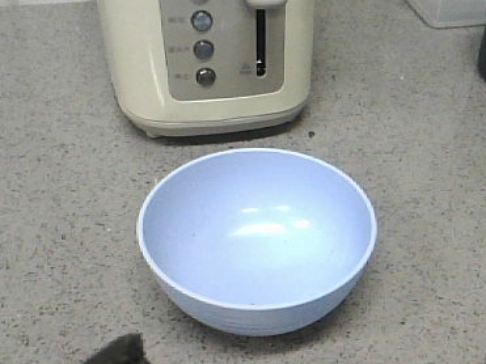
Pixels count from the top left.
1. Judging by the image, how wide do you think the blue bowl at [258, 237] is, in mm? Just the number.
125
